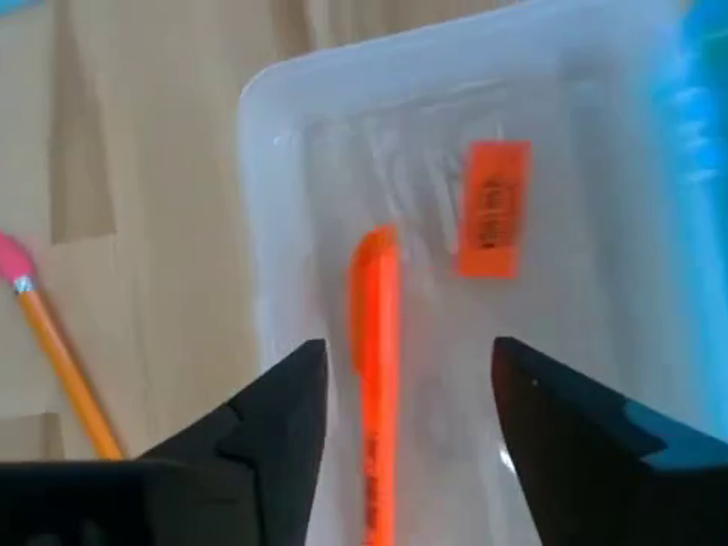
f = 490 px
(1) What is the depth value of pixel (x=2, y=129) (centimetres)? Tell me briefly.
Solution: Roughly 22.4 cm.
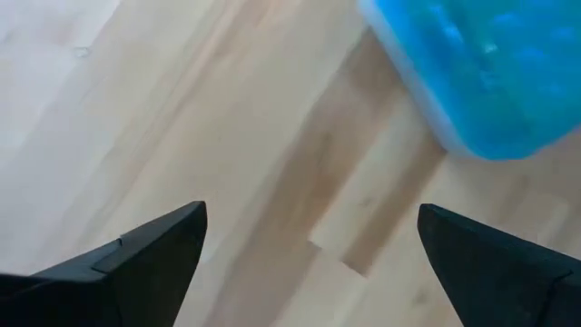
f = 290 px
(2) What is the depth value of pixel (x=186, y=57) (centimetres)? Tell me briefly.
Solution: Roughly 17.6 cm.
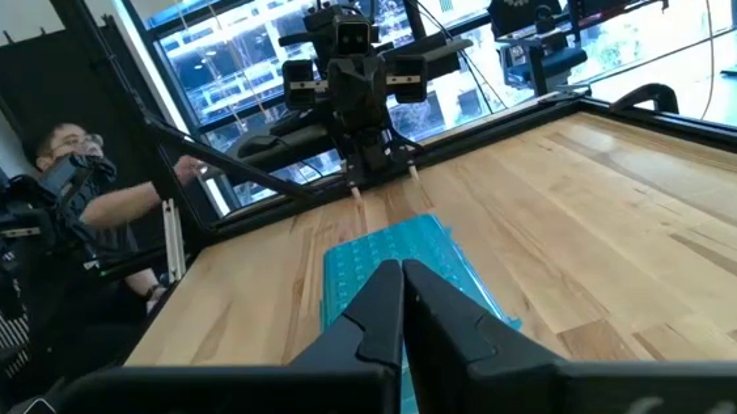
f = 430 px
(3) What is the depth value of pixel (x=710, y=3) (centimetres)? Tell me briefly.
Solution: Roughly 318.6 cm.
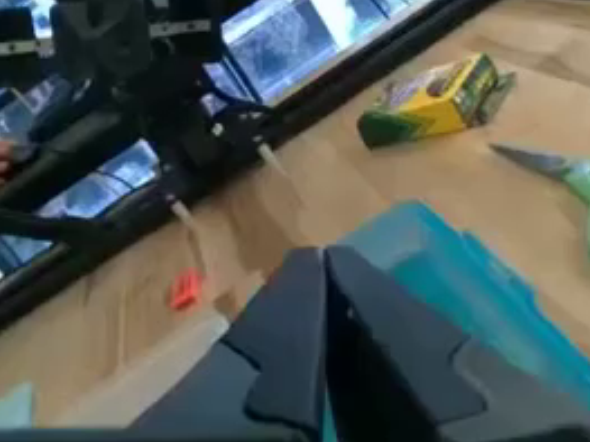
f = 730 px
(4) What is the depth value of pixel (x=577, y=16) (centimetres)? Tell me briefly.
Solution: Roughly 63.7 cm.
